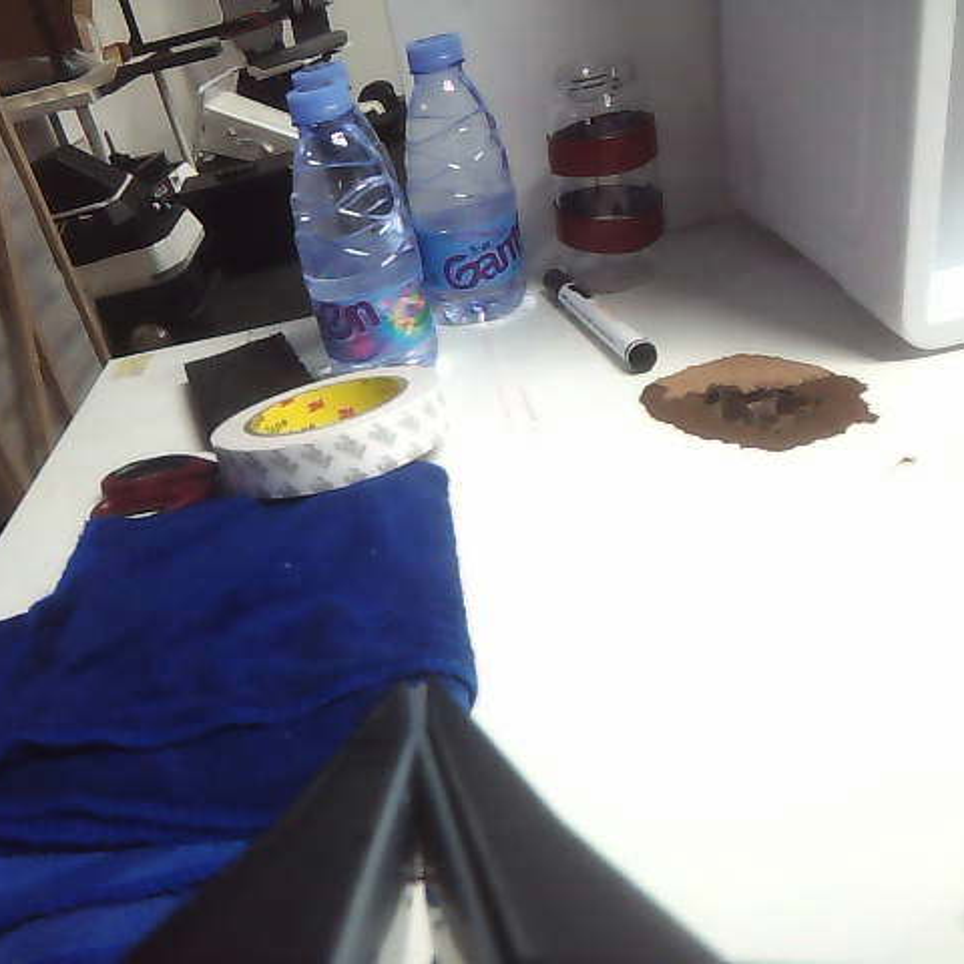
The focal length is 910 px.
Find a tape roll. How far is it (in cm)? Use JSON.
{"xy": [328, 430], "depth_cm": 41.6}
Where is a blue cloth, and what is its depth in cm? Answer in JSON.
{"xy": [197, 683], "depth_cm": 32.9}
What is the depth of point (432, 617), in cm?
32.8
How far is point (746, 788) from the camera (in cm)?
26.2
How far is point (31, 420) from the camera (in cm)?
206.3
